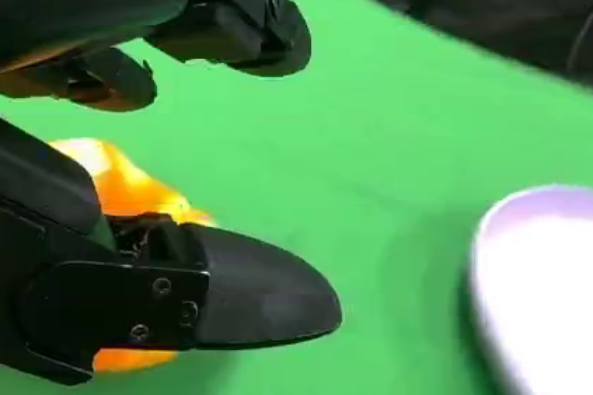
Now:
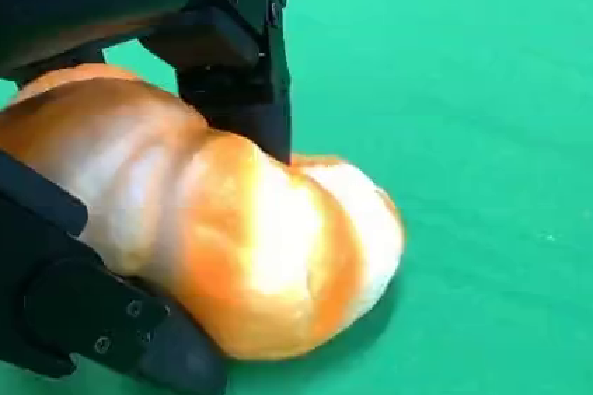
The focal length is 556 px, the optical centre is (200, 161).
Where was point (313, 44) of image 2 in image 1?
[179, 86]
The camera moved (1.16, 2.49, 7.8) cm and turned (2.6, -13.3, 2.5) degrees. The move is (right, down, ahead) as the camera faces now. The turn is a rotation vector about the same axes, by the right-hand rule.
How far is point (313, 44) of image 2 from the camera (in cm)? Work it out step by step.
Match in image 1: (179, 86)
Lens distortion: small
Corrected for the turn = (179, 86) rotated by (-2.6, 13.3, -2.5) degrees = (306, 109)
Shift in y = 109 - 44 = 65 px
Pixels from centre = 109 - 161 = -52 px
Depth = (focal length * move down - pixels from centre * move ahead) / shift = (556 * 2.49 - (-52) * 7.8) / 65 = (1384.44 - (-405.6)) / 65 = 1790.04 / 65 = 27.5 cm
